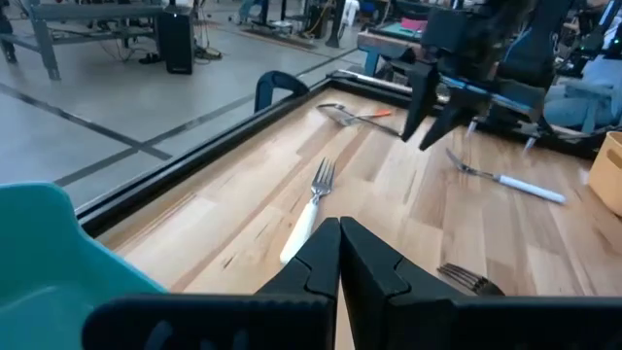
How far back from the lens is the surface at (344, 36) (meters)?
Roughly 5.62 m

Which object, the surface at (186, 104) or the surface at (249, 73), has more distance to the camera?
The surface at (249, 73)

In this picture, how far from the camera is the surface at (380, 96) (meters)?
Roughly 0.69 m

